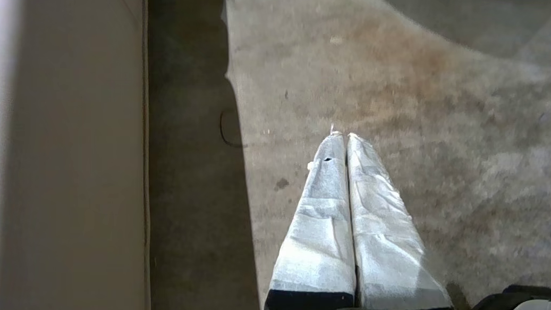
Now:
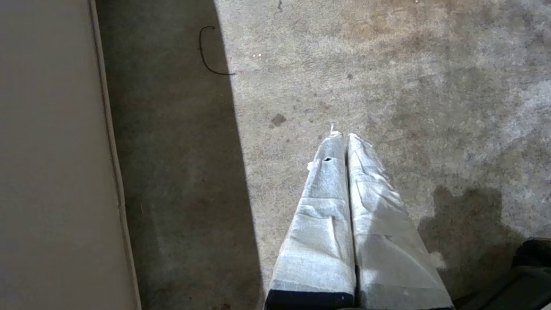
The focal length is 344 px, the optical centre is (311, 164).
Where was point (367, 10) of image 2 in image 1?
[355, 99]
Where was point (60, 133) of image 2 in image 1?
[117, 172]
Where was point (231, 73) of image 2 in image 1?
[244, 146]
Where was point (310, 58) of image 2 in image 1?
[310, 134]
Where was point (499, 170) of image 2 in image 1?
[474, 227]
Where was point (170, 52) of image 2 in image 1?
[195, 128]
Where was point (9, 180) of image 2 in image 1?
[85, 196]
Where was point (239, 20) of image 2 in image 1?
[253, 105]
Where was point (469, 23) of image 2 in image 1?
[436, 108]
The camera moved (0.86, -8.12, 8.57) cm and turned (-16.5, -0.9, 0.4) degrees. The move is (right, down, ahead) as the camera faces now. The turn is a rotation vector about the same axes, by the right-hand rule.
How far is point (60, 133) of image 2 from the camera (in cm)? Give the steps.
Match in image 1: (117, 172)
Lens distortion: small
Without the rotation = (117, 172) rotated by (16.5, 0.9, -0.4) degrees = (117, 73)
Disparity in y = 73 − 133 = -60 px
Pixels from centre = 73 − 164 = -91 px
Depth = (focal length × move down − pixels from centre × move ahead) / disparity = (344 × (-8.12) − (-91) × 8.57) / (-60) = (-2793.28 − (-779.87)) / (-60) = -2013.41 / (-60) = 33.6 cm
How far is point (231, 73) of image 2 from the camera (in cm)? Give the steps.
Match in image 1: (244, 146)
Lens distortion: small
Without the rotation = (244, 146) rotated by (16.5, 0.9, -0.4) degrees = (245, 43)
Disparity in y = 43 − 73 = -30 px
Pixels from centre = 43 − 164 = -121 px
Depth = (focal length × move down − pixels from centre × move ahead) / disparity = (344 × (-8.12) − (-121) × 8.57) / (-30) = (-2793.28 − (-1036.97)) / (-30) = -1756.31 / (-30) = 58.5 cm
